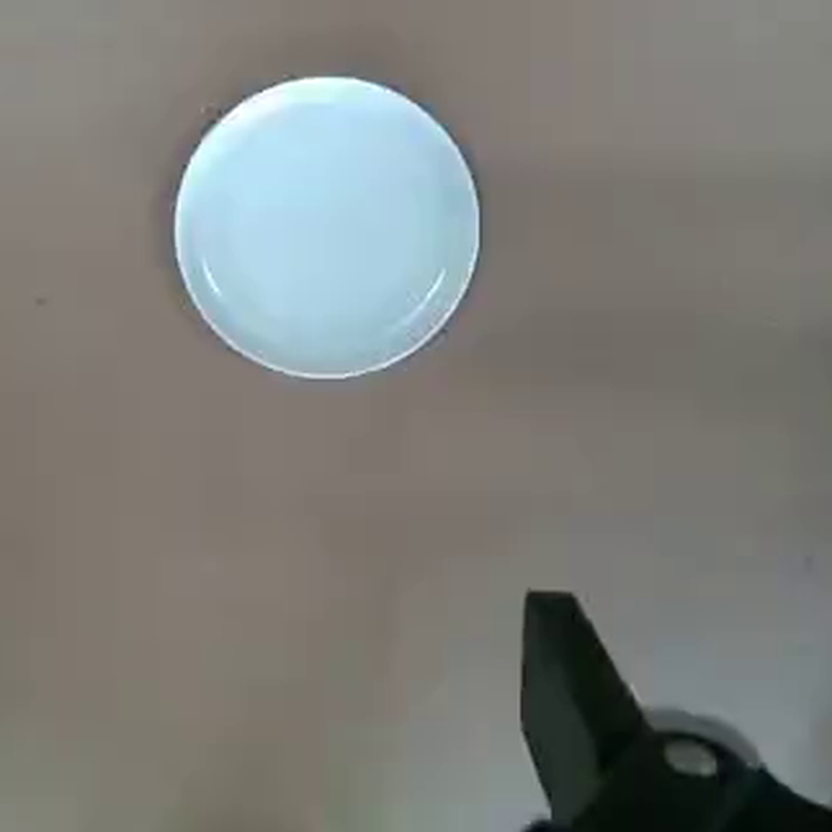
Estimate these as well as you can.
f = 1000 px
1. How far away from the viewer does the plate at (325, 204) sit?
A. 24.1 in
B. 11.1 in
A. 24.1 in
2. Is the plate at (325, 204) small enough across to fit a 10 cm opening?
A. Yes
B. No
B. No
